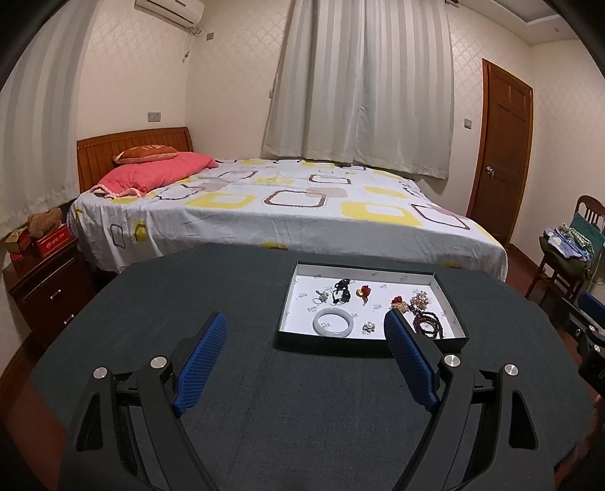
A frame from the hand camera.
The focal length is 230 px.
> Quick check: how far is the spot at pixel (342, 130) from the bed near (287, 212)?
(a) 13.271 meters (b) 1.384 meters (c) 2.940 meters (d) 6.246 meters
(b)
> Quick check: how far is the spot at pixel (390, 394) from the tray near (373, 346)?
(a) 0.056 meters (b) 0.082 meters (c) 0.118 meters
(b)
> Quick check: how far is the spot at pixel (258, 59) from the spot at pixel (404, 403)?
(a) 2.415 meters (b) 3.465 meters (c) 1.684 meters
(a)
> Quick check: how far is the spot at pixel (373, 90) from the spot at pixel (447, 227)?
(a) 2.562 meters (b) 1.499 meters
(b)
